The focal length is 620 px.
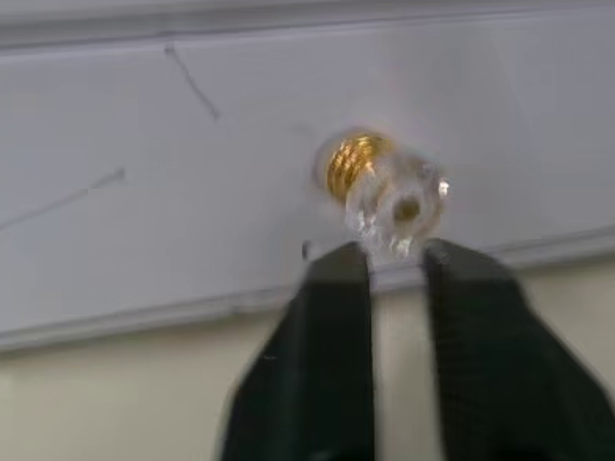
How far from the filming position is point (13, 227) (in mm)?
107

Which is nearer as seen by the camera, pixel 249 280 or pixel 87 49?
pixel 87 49

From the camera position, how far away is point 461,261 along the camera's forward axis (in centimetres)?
9.2

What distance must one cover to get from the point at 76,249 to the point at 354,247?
0.162 ft

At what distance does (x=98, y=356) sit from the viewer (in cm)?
12.8

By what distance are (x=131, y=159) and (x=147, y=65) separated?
0.054 feet

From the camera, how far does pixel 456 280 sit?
0.084 meters

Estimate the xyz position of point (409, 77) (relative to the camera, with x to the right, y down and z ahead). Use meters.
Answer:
(0.017, -0.026, 0.104)

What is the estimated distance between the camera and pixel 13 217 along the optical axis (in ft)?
0.348

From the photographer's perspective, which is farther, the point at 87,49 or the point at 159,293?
the point at 159,293

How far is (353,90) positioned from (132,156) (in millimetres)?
38

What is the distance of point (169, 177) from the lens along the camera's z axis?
10.6 cm

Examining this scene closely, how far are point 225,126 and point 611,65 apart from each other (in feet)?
0.233

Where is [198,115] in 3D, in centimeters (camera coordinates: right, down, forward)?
(-1.8, -1.9, 10.1)

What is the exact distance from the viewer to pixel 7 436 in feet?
0.372

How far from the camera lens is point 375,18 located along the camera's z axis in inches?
3.83

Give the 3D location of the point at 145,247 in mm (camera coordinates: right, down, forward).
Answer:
(-29, 3, 113)

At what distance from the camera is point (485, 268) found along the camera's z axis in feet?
0.290

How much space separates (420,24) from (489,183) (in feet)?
0.116

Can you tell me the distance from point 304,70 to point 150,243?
4.2cm

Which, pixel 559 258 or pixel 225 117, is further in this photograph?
pixel 559 258
